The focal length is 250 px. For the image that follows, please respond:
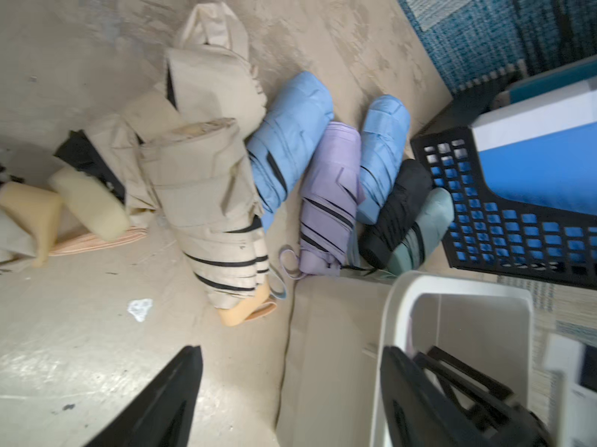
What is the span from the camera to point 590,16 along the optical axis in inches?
14.95

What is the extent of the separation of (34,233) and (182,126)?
4.01 inches

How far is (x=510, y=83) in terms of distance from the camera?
45.9 centimetres

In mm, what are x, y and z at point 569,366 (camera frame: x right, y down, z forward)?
(213, 105, 205)

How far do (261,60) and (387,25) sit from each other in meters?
0.261

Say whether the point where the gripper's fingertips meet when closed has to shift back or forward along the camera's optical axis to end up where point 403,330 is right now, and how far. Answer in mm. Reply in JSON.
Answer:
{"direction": "forward", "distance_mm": 58}

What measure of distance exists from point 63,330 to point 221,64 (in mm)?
209

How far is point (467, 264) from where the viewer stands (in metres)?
0.466

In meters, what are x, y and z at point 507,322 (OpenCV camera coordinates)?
(0.262, 0.116, 0.322)

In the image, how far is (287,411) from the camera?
25.0cm

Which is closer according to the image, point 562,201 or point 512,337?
point 512,337

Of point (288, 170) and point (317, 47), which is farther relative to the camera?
point (317, 47)

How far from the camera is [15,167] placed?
0.158 meters

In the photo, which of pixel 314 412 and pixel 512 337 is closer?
pixel 314 412

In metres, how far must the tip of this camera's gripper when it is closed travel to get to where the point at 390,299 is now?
0.088

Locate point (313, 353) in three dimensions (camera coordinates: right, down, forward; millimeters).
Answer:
(13, 109, 227)

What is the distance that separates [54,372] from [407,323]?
238mm

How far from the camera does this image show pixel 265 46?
0.264 m

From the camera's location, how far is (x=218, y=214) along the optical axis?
0.156 m

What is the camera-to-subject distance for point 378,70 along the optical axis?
37.8 centimetres

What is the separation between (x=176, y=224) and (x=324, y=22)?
0.310 metres

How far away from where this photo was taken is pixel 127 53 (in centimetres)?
19.3

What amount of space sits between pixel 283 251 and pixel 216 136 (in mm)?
153

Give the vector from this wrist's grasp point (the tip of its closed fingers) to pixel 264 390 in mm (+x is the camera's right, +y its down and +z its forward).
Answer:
(-34, 113, 166)

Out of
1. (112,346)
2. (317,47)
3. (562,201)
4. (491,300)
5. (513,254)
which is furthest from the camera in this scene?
(513,254)

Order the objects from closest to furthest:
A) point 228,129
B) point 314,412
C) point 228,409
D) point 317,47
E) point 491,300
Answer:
1. point 228,129
2. point 314,412
3. point 228,409
4. point 317,47
5. point 491,300

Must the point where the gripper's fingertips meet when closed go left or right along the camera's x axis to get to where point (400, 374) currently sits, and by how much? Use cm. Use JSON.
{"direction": "right", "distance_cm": 3.8}
